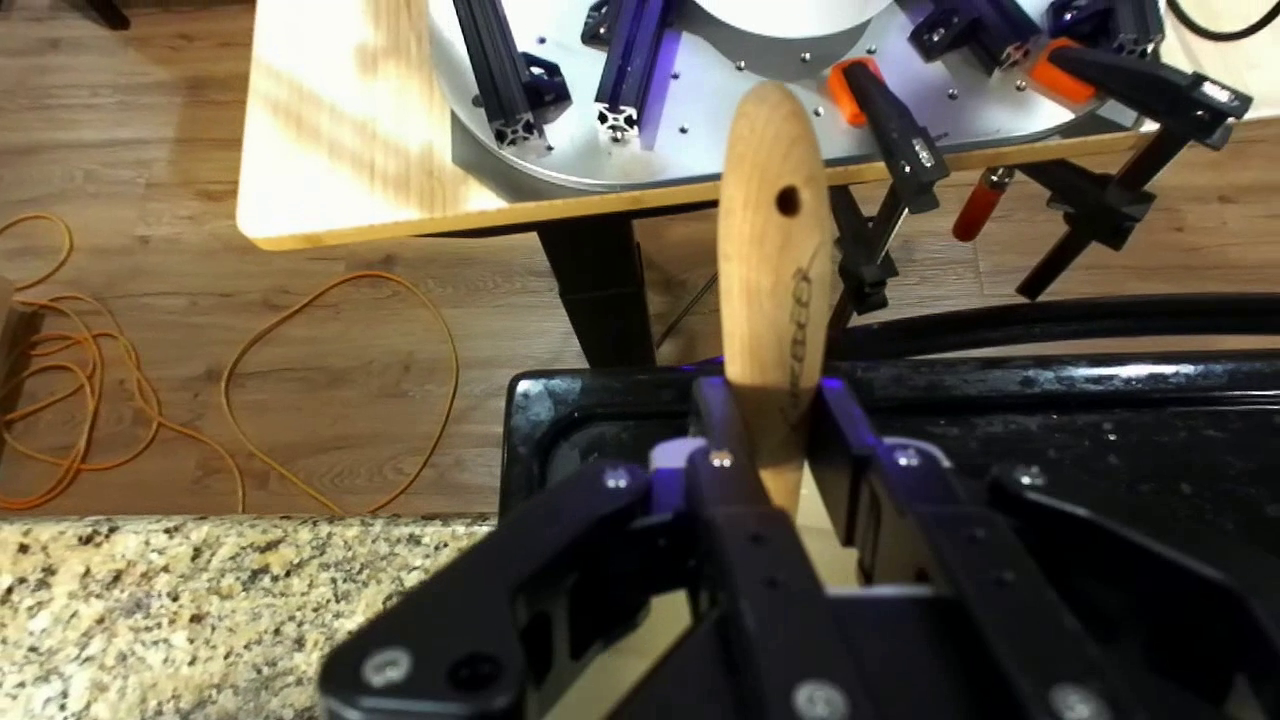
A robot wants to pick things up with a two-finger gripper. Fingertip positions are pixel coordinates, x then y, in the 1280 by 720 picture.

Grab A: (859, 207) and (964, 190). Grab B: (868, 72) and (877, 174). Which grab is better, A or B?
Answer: A

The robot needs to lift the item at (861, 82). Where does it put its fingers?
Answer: [[842, 167], [935, 128]]

